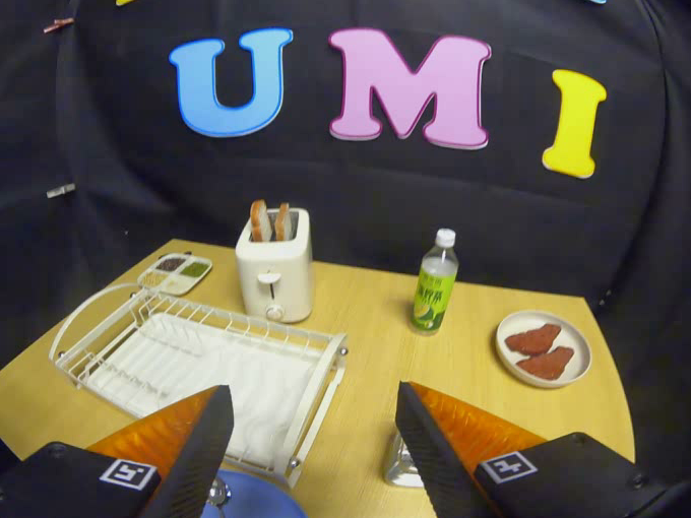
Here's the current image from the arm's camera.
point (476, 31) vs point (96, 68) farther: point (96, 68)
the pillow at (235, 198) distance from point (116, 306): pillow not visible
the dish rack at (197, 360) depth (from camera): 466mm
